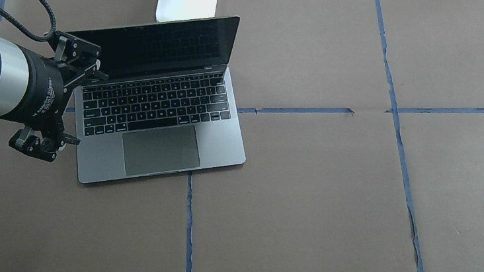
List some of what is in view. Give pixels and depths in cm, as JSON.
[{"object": "grey open laptop", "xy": [150, 98], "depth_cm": 89.5}]
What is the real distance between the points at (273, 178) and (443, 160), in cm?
32.1
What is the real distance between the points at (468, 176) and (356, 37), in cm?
35.3
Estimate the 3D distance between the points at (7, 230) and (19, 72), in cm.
47.7
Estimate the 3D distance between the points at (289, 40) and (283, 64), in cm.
6.2
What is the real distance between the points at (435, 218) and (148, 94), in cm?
57.4
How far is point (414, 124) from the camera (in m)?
0.891
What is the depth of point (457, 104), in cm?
90.2
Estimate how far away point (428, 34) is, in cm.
96.8
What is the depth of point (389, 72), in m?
0.931
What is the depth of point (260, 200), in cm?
83.4
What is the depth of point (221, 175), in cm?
85.3
